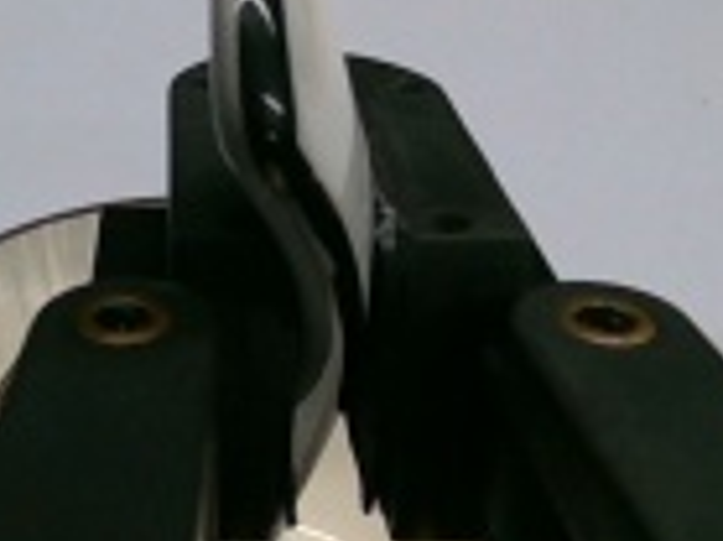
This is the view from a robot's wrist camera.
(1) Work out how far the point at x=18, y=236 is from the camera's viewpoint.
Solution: Approx. 22.6 centimeters
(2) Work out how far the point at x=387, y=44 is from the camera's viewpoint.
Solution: Approx. 34.6 centimeters
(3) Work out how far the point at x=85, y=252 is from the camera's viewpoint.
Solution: Approx. 23.6 centimeters
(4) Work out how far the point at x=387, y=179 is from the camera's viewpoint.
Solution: Approx. 9.3 centimeters
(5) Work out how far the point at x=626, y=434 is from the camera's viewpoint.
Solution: Approx. 6.8 centimeters
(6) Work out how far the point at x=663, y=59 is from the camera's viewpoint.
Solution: Approx. 38.0 centimeters
